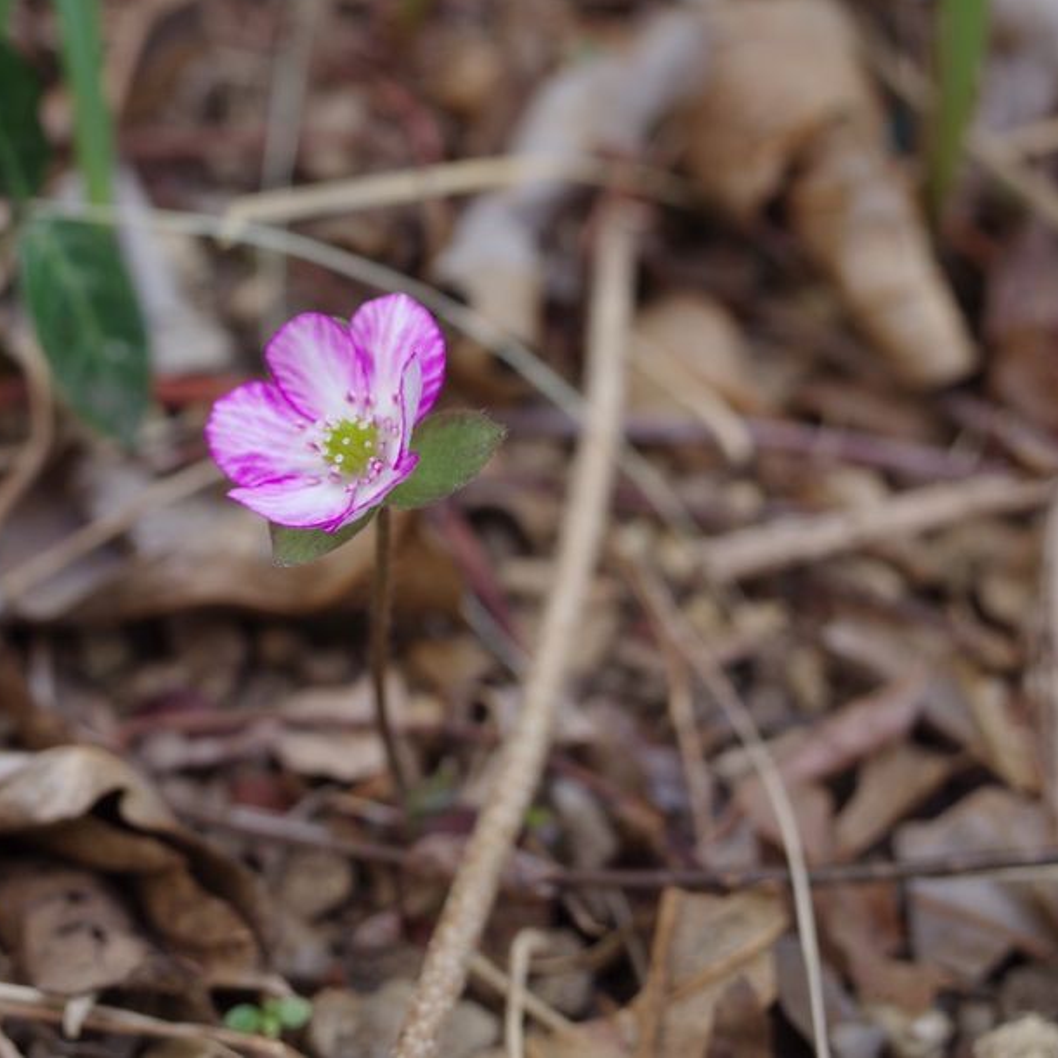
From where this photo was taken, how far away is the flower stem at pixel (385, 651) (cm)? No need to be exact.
16
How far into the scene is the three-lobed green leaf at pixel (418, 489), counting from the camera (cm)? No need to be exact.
15
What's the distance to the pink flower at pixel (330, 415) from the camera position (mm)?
161
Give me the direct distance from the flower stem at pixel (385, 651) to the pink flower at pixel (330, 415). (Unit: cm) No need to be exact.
2
